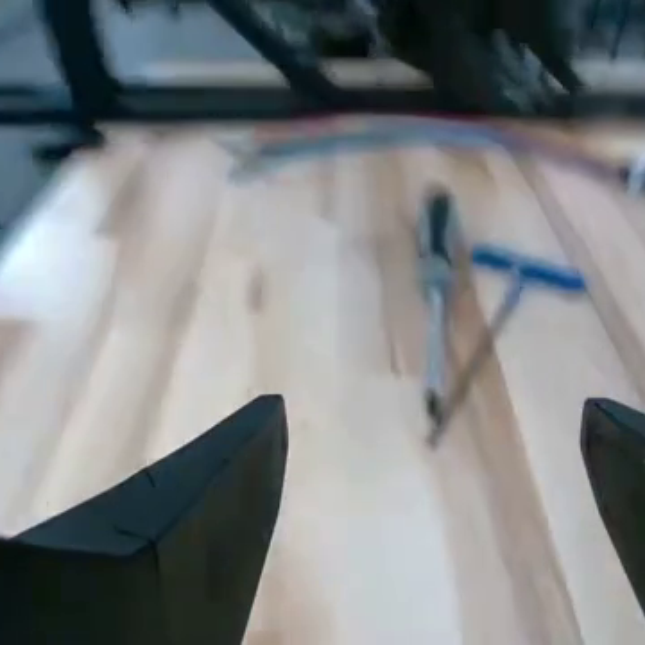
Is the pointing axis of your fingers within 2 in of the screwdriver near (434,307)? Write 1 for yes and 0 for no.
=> 0
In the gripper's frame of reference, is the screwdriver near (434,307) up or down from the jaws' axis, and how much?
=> 2.3 in down
